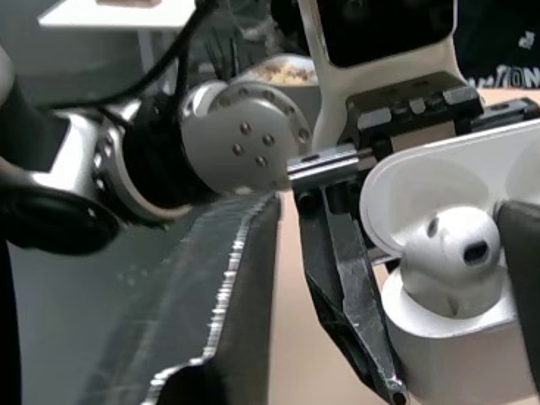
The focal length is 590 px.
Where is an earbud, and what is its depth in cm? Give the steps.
Position in the image: (452, 274)
Opposite edges: (452, 208), (452, 317)
Span in pixels = 317 - 208 = 109 px
Actual span ~ 2.0 cm
Depth = focal length * actual span / span in pixels = 590 * 2.0 / 109 = 10.8 cm
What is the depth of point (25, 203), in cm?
28.7
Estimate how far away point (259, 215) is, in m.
0.080
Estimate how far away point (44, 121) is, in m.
0.299
